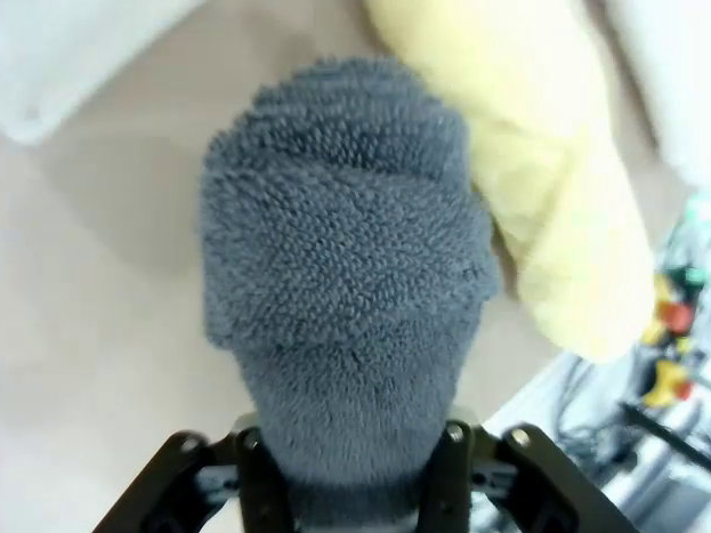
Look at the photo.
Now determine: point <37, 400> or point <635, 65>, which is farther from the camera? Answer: point <635, 65>
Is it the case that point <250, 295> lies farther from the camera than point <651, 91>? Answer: no
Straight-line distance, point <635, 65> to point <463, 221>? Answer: 25.6 cm
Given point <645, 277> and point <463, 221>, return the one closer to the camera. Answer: point <463, 221>
